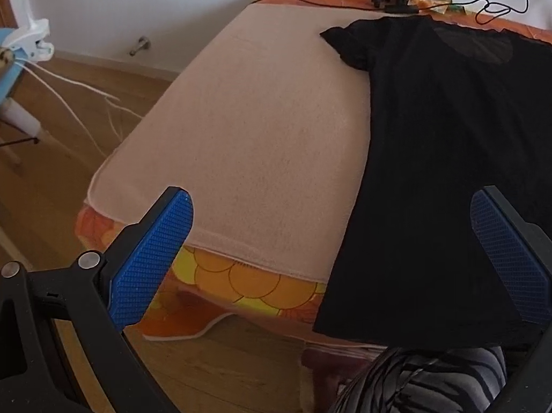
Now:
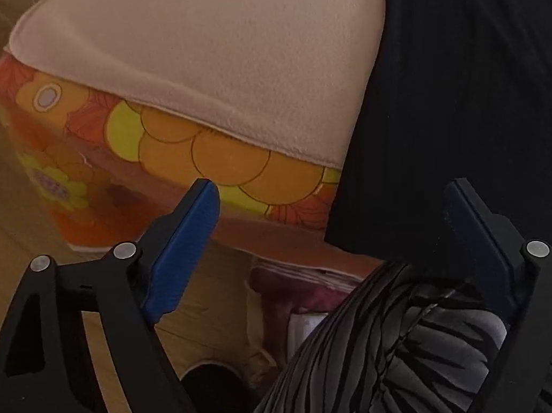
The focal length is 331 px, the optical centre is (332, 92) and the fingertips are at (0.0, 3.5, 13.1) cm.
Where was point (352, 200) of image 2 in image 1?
[333, 304]
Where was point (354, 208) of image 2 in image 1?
[334, 309]
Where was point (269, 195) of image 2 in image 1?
[280, 302]
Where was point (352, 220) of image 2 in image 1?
[332, 317]
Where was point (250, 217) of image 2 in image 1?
[269, 316]
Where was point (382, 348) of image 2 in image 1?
[382, 399]
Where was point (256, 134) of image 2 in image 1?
[269, 264]
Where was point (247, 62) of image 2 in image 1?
[262, 211]
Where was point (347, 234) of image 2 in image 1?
[329, 326]
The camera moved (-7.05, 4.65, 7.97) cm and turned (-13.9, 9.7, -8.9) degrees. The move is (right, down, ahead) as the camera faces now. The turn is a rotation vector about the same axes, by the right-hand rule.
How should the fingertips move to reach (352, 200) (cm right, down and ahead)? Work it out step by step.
Match in image 1: (333, 304)
Lens distortion: significant, but it mostly cancels in the depth
Without the rotation = (333, 304) rotated by (13.9, -9.7, 8.9) degrees = (255, 201)
Disparity in x = 255 - 352 = -97 px
Pixels from centre = 255 - 332 = -77 px
Depth = (focal length * move right - pixels from centre * move ahead) / disparity = (331 * (-7.05) - (-77) * 7.97) / (-97) = (-2333.55 - (-613.69)) / (-97) = -1719.86 / (-97) = 17.7 cm
Right of the camera ~ 1.1 cm
Down from the camera ~ 6.0 cm
Offset = (right, down, depth) - fingertips = (1.1, 6.0, 17.7) - (0.0, 3.5, 13.1) = (1.1, 2.5, 4.6) cm
Between the fingers? no
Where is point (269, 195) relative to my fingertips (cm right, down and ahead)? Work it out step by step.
Match in image 1: (280, 302)
Lens distortion: too large to triangulate
Estimated depth ~ 16.7 cm
Right of the camera ~ -3.4 cm
Down from the camera ~ 5.4 cm
Offset = (right, down, depth) - fingertips = (-3.4, 5.4, 16.7) - (0.0, 3.5, 13.1) = (-3.4, 1.9, 3.6) cm
Between the fingers? no
